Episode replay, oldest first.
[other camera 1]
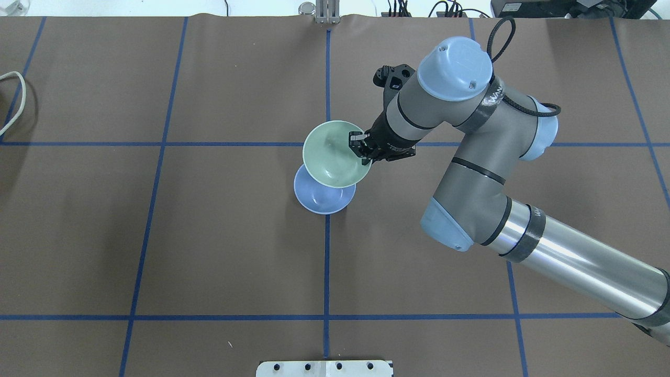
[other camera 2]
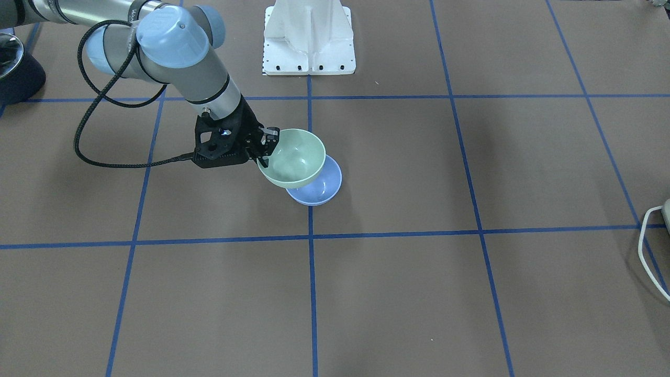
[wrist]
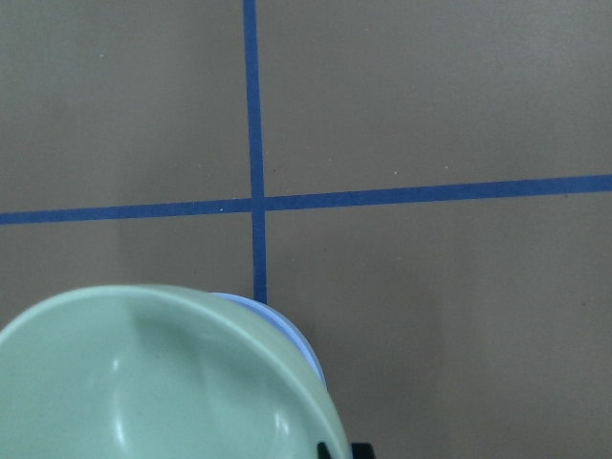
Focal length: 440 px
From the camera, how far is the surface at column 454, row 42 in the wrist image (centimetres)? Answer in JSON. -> {"estimate_cm": 29.0}
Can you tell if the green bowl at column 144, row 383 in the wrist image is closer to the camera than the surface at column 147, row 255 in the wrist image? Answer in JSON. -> {"estimate": true}
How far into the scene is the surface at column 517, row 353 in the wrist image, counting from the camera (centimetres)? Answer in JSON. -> {"estimate_cm": 27.4}
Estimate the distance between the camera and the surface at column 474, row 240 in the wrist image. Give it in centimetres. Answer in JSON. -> {"estimate_cm": 28.3}
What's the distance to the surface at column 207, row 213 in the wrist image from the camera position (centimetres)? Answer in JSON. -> {"estimate_cm": 33.1}
